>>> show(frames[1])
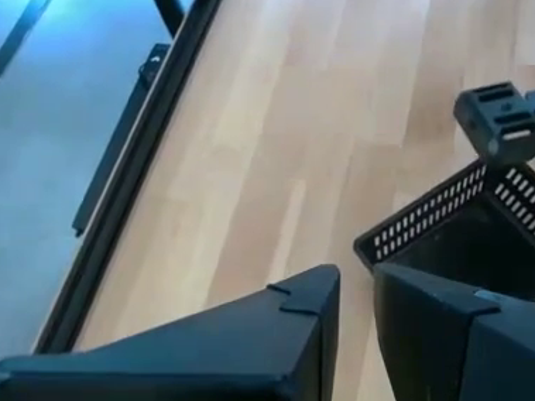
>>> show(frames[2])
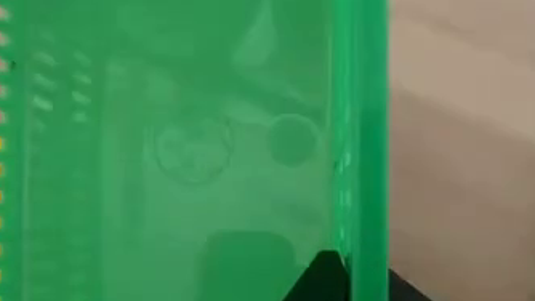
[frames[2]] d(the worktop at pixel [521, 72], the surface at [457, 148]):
2.4 inches.
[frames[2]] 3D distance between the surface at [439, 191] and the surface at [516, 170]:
2.0 inches.
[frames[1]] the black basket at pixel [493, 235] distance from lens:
15.1 inches.
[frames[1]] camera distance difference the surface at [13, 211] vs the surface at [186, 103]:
43.5 inches.
